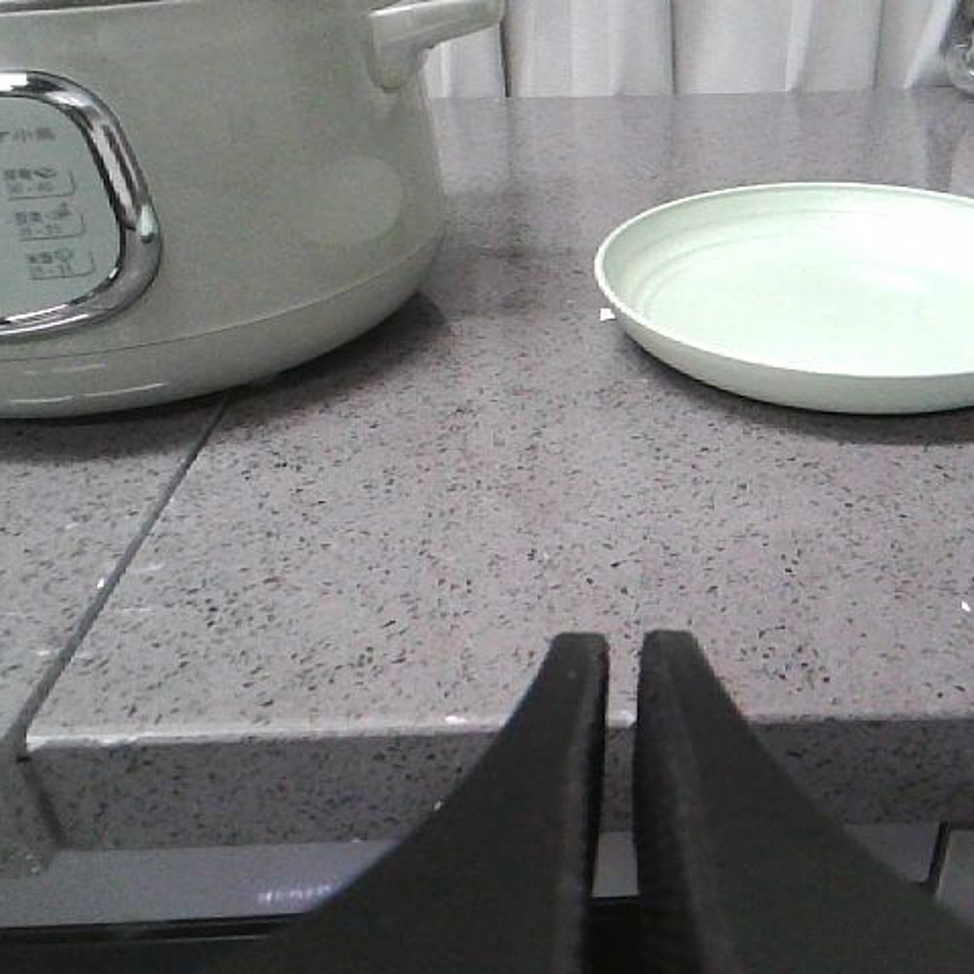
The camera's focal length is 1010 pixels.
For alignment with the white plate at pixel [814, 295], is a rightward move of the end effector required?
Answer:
Yes.
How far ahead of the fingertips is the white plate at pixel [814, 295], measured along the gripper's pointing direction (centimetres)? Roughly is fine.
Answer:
32
